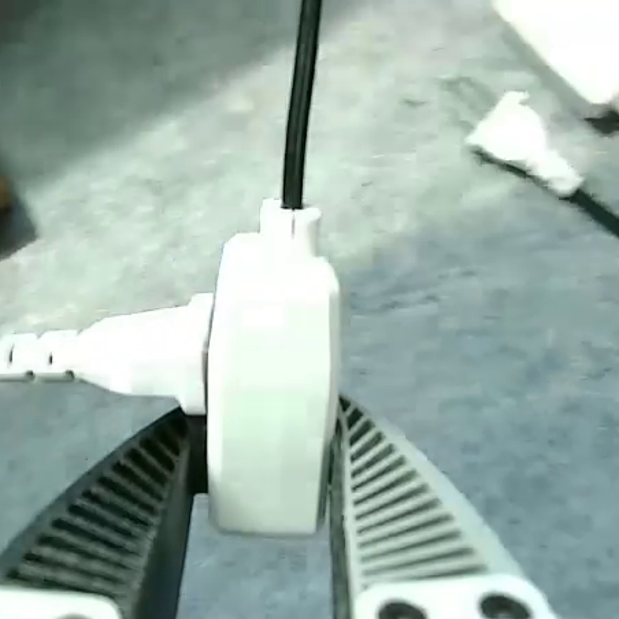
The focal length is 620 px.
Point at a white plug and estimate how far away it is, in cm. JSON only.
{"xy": [511, 136], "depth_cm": 22.9}
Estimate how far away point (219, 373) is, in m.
0.110
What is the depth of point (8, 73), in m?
0.286
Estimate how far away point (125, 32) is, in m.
0.267
